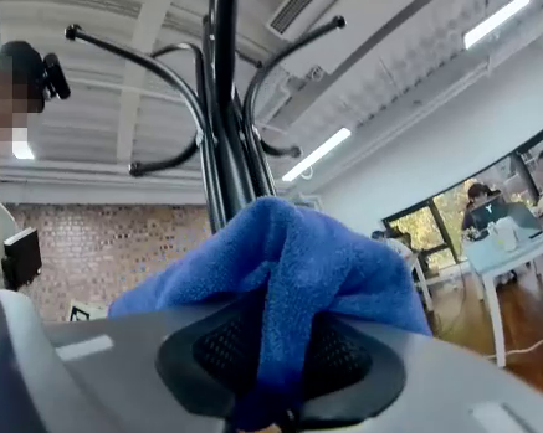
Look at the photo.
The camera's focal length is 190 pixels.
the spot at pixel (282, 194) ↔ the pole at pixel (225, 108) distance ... 3.57 metres
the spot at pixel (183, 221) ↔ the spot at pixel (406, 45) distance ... 3.64 metres
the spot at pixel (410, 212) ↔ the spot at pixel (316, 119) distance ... 2.25 metres
